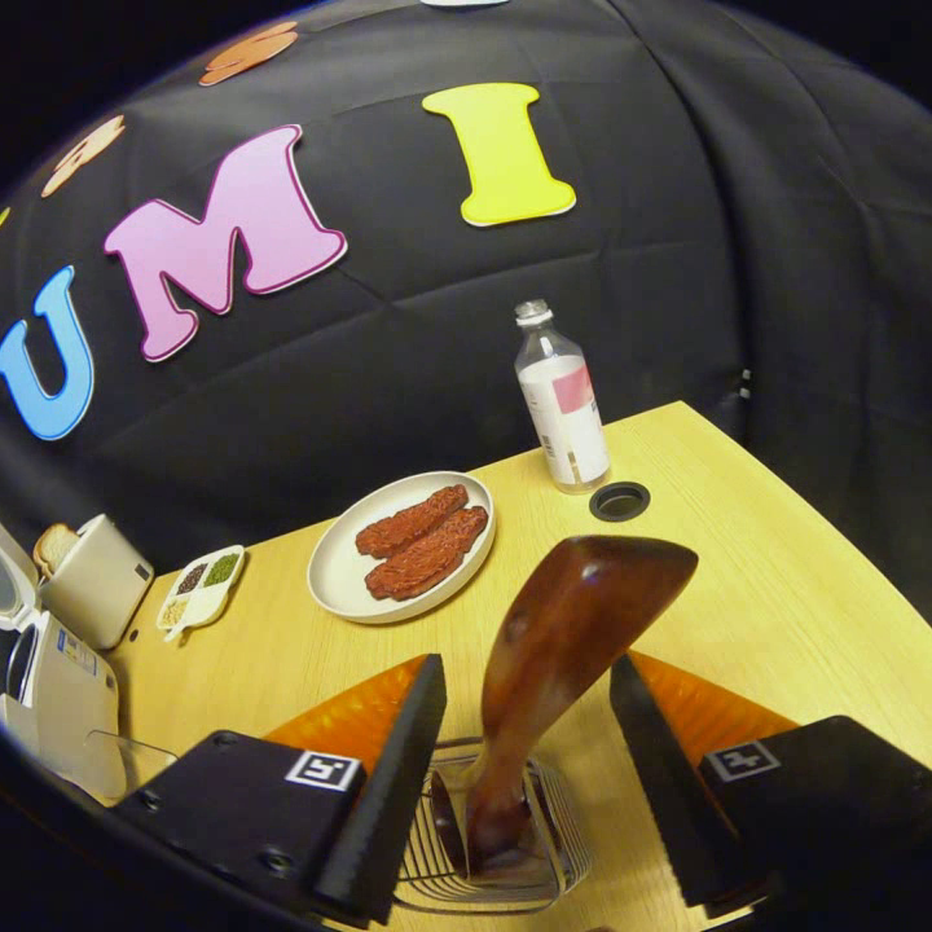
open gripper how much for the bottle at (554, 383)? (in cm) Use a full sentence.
Width-wise, the bottle at (554, 383) comes in at 5.6 cm.

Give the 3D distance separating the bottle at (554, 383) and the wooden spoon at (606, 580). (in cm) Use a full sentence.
In the real scene, the bottle at (554, 383) and the wooden spoon at (606, 580) are separated by 27.7 cm, point to point.

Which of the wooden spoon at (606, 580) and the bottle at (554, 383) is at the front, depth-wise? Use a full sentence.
Of the wooden spoon at (606, 580) and the bottle at (554, 383), the camera is closer to the wooden spoon.

